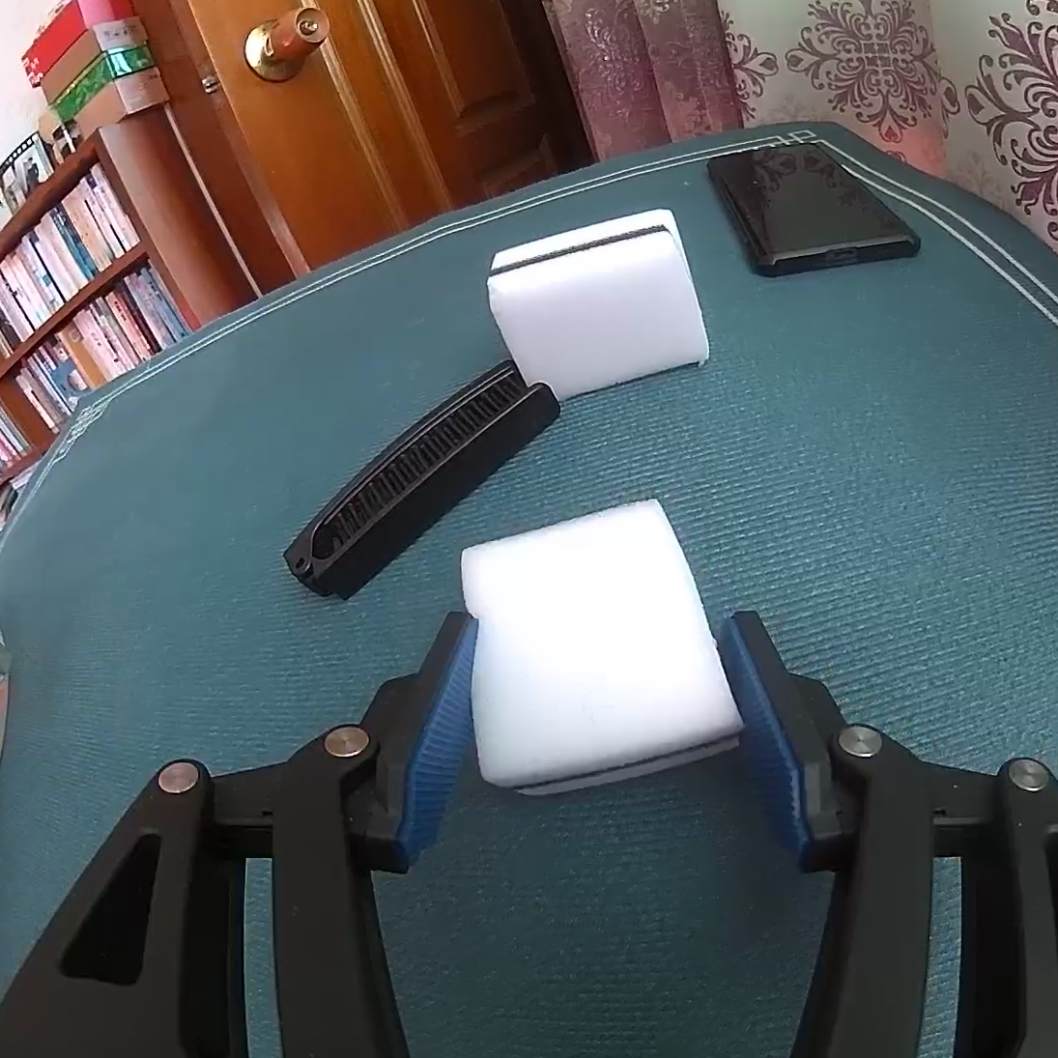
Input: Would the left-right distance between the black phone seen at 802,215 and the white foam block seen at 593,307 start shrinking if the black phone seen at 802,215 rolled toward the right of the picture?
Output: no
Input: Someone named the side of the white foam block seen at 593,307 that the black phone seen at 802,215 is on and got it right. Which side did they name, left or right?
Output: right
